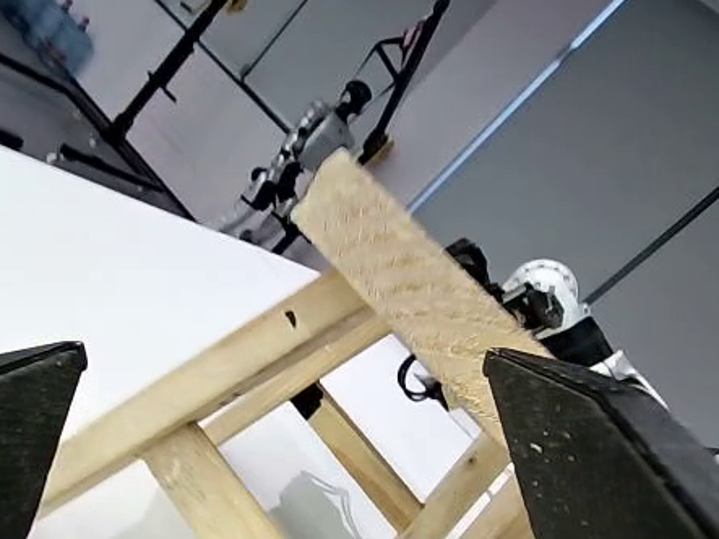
sensor-to-crossbars located at (242, 370) distance (millimeters) = 180
sensor-to-spot at (464, 299) distance (millimeters) = 175
sensor-to-spot at (429, 270) distance (millimeters) = 174
sensor-to-spot at (26, 444) distance (millimeters) = 71
sensor-to-spot at (466, 322) distance (millimeters) = 176
sensor-to-spot at (417, 291) distance (millimeters) = 174
